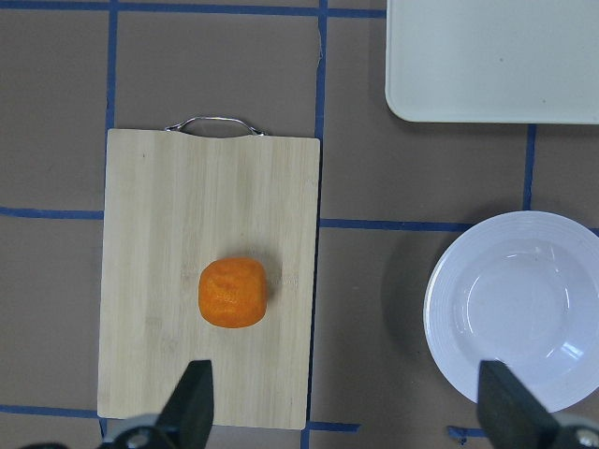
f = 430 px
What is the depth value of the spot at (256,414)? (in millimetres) 504mm
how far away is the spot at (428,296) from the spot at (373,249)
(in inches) 3.1in
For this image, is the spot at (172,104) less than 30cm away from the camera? no
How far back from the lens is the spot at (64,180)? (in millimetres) 506mm
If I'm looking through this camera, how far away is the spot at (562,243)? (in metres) 0.473m
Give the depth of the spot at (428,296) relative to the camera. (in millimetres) 477mm
